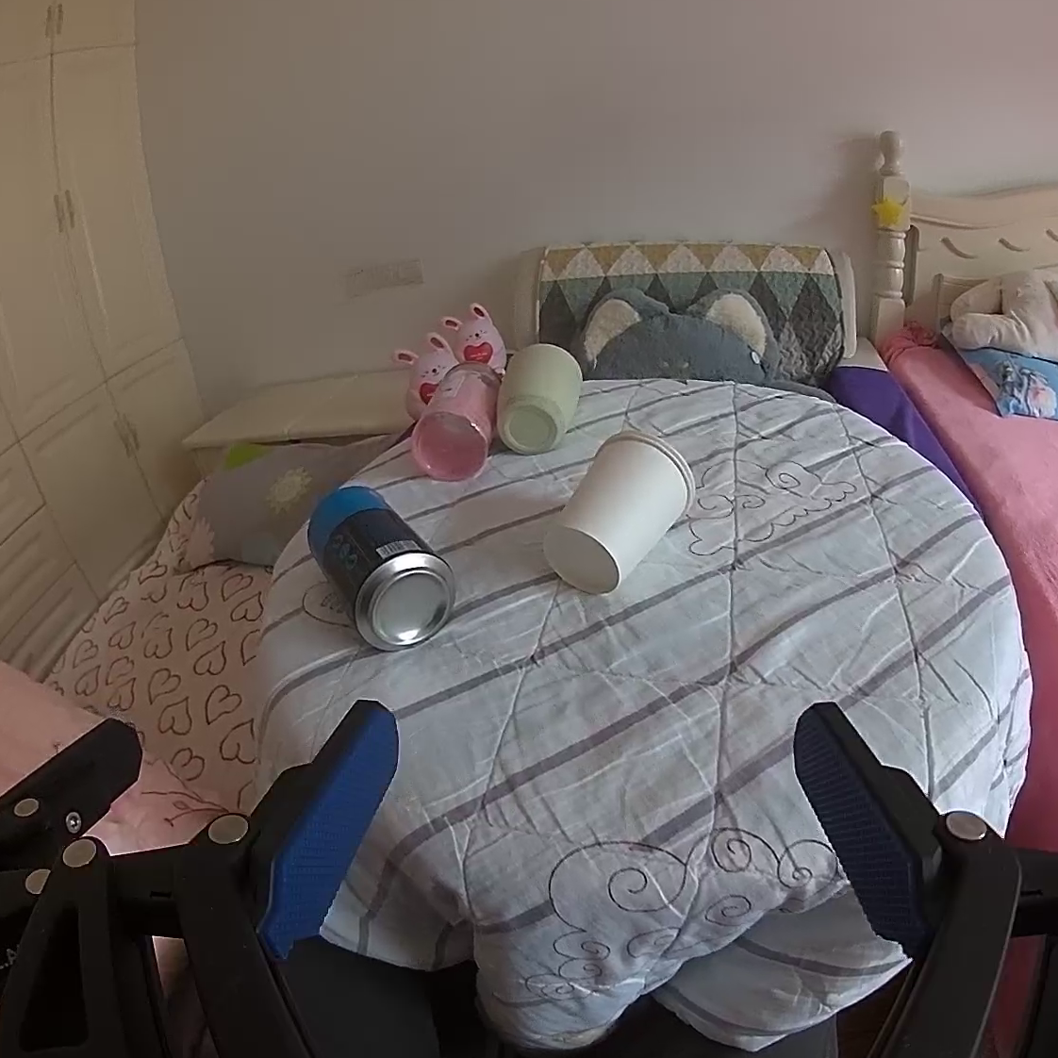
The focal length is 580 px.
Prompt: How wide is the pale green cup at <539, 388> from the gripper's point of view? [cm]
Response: 7.1 cm

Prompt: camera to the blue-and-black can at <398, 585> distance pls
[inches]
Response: 12.1 in

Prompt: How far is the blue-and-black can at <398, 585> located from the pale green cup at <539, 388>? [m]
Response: 0.258 m

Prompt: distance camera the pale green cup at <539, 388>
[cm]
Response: 49.8 cm

